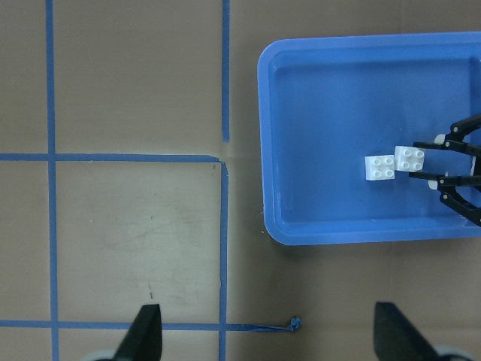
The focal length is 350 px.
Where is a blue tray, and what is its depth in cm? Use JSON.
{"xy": [343, 99], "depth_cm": 48.0}
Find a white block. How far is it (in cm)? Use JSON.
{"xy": [379, 165], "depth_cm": 46.6}
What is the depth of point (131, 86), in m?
0.480
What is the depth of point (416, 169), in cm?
46.0
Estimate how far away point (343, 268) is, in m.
0.495
